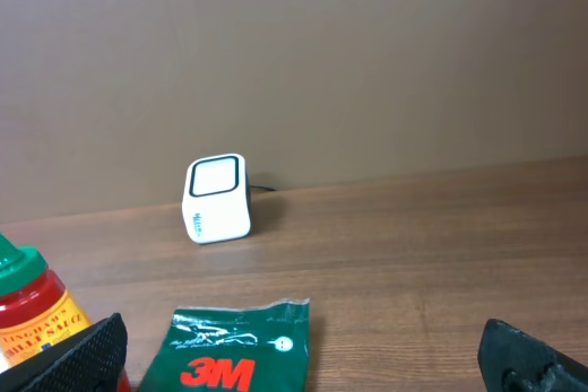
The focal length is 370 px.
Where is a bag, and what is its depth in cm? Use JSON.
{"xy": [232, 357], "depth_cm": 30.7}
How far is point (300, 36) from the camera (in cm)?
52.2
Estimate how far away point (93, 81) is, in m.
0.572
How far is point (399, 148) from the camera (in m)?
0.589
